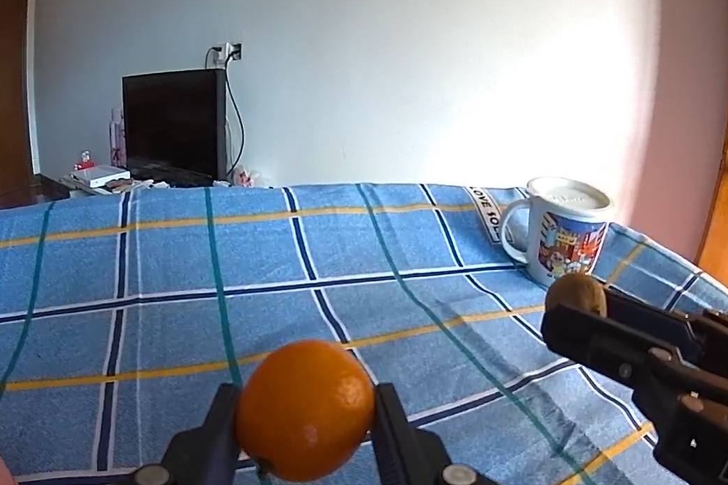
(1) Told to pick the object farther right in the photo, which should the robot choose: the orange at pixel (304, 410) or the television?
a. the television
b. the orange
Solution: b
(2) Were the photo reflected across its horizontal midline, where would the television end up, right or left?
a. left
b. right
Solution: a
